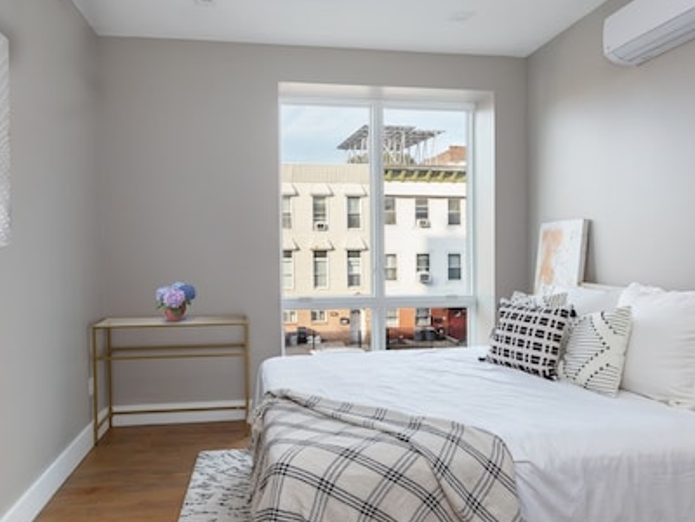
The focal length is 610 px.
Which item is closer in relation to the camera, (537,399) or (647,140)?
(537,399)

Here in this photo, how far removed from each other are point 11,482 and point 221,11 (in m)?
2.80

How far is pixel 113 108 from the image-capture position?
4.17 metres

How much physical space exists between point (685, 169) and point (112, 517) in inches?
124

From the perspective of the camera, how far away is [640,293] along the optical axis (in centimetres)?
288

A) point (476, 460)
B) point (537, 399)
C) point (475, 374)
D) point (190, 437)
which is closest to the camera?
point (476, 460)

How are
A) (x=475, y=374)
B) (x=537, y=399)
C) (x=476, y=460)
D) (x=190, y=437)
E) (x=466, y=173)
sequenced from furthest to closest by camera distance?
1. (x=466, y=173)
2. (x=190, y=437)
3. (x=475, y=374)
4. (x=537, y=399)
5. (x=476, y=460)

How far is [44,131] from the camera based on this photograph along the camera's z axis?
3.04 meters

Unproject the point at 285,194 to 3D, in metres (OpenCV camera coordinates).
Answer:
(-0.47, -0.50, 4.63)

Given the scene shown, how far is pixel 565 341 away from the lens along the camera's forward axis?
9.19ft

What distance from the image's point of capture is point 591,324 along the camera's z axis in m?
2.71

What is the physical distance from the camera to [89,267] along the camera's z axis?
385cm

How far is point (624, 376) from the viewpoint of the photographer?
2.54 metres

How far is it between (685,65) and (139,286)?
11.4 ft

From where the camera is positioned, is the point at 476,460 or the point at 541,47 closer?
the point at 476,460

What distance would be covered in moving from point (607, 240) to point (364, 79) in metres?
2.00

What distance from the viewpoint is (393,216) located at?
15.7 feet

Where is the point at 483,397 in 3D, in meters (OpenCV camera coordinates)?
(0.54, 0.54, 2.39)

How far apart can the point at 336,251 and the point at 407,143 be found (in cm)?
102

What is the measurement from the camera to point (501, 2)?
12.0 ft

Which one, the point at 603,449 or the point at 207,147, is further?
the point at 207,147

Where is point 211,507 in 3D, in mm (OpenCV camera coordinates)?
(-637, 1148, 2784)

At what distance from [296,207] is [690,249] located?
265 centimetres
